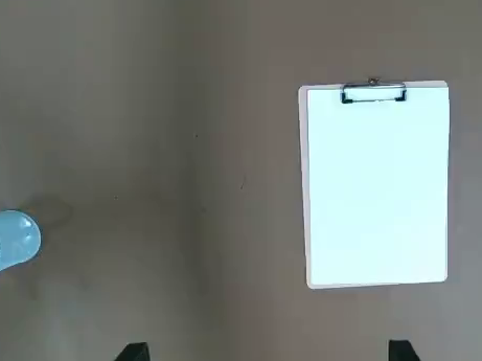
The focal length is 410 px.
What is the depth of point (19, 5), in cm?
57.3
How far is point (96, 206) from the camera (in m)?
0.611
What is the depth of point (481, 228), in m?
0.629
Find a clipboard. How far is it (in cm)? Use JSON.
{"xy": [375, 184], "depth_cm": 61.6}
